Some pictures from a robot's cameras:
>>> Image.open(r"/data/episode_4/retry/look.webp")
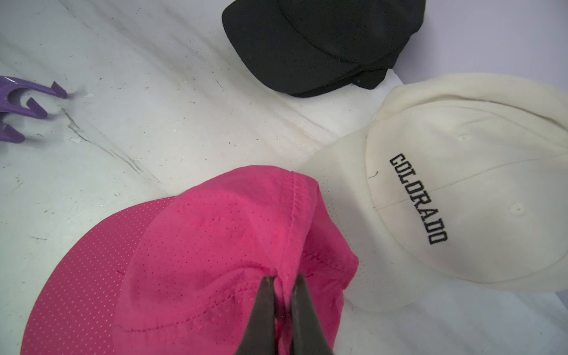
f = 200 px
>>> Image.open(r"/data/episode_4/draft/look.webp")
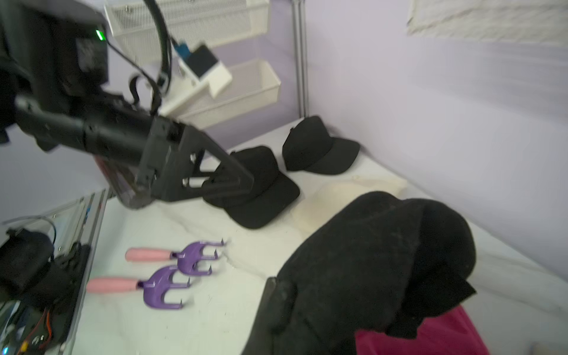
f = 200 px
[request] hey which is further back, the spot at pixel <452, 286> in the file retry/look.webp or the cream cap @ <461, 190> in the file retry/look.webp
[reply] The spot at pixel <452, 286> in the file retry/look.webp.
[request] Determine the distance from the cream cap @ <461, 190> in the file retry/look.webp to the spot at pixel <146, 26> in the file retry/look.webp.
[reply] About 413 millimetres.
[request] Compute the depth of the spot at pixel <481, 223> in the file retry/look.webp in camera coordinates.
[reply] About 154 millimetres.
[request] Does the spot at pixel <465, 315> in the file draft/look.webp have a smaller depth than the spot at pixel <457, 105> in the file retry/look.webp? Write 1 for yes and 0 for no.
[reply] 0
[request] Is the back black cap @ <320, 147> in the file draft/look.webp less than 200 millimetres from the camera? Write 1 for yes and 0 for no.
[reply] 0
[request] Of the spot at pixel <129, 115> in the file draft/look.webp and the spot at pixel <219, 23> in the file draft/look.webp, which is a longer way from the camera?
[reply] The spot at pixel <219, 23> in the file draft/look.webp.
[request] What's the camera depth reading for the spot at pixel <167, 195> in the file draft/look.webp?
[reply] About 167 millimetres.
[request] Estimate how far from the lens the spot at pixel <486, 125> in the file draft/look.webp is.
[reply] About 337 millimetres.
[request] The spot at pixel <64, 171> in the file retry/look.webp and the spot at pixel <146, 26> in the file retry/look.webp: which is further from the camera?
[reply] The spot at pixel <146, 26> in the file retry/look.webp.
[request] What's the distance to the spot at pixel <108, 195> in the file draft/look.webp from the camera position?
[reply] About 612 millimetres.
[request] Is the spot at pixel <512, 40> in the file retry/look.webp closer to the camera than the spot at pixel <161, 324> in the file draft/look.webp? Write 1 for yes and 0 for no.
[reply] 1
